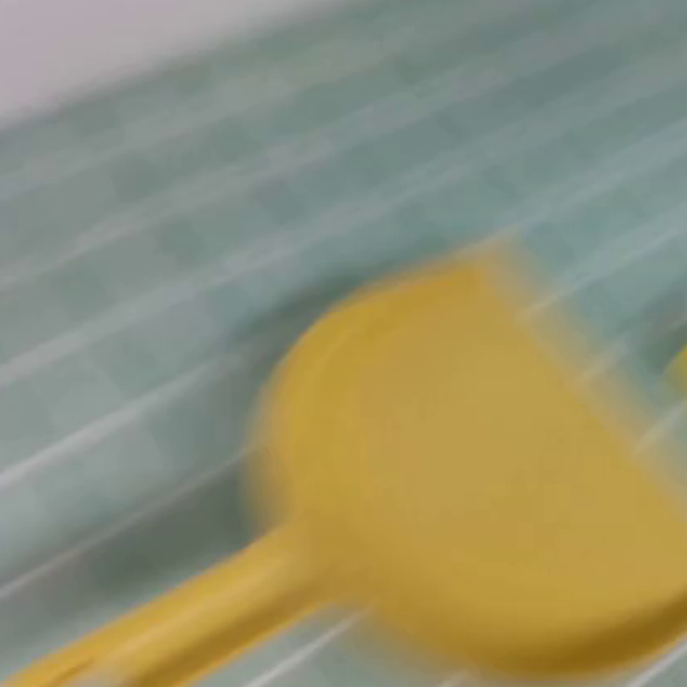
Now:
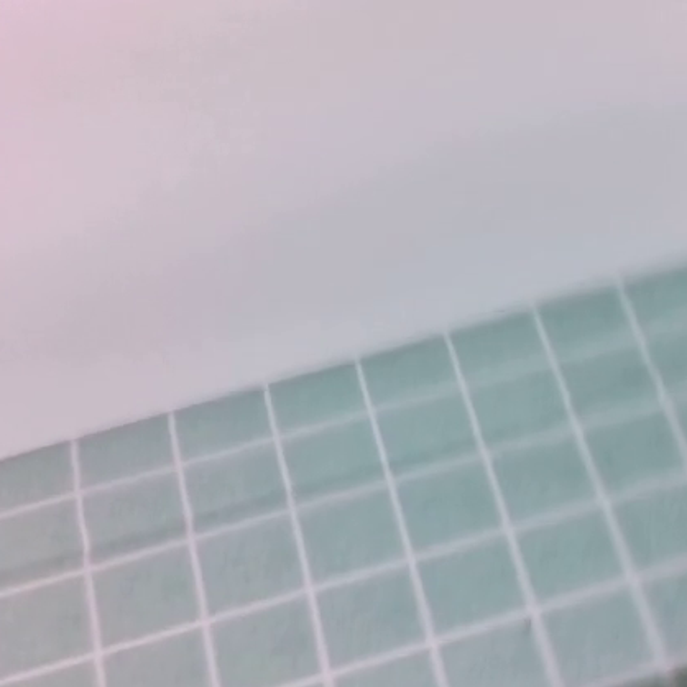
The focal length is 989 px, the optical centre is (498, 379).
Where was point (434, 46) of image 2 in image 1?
out of view
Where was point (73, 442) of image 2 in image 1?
out of view
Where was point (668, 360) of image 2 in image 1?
[212, 135]
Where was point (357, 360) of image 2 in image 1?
out of view
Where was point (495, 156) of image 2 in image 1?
out of view
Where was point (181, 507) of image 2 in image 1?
out of view
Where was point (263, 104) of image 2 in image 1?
out of view
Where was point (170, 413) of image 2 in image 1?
out of view
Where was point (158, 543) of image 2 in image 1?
out of view
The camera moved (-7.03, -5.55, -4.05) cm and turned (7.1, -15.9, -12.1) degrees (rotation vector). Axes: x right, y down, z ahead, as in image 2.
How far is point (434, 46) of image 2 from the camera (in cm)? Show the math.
Match in image 1: out of view, so can't triangulate
Estimated depth ≈ 35.1 cm
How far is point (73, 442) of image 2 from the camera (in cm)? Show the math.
Match in image 1: out of view, so can't triangulate
Estimated depth ≈ 51.1 cm
